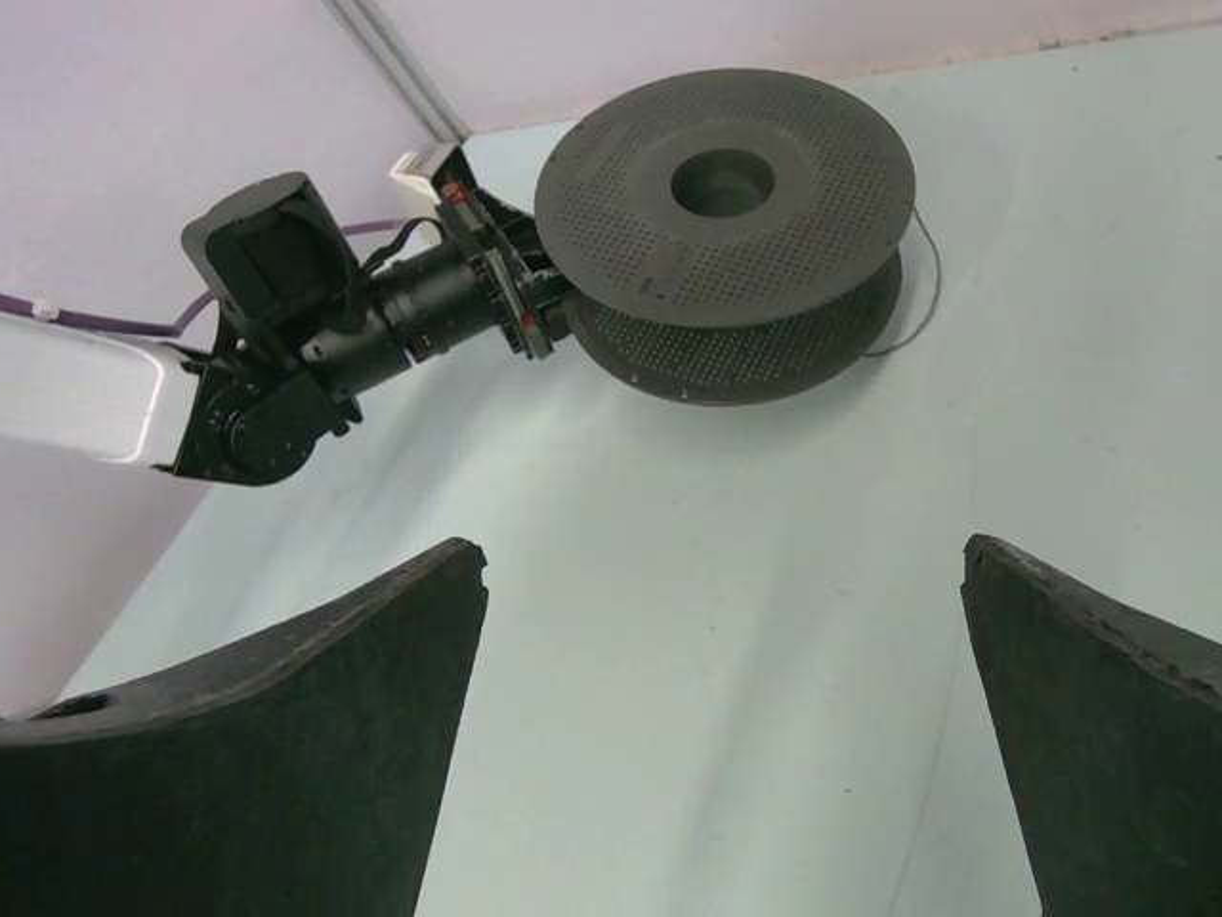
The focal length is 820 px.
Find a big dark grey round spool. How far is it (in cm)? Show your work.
Location: (726, 190)
Edge pixels: (535, 198), (911, 198)
Apparent size = 911 − 535 = 376 px
Actual size ≈ 19.4 cm
Distance from the camera = focal length × actual size ÷ apparent size = 820 × 19.4 ÷ 376 = 42.3 cm
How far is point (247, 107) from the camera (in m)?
0.79
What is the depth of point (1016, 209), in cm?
53.1
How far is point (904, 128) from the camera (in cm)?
62.3
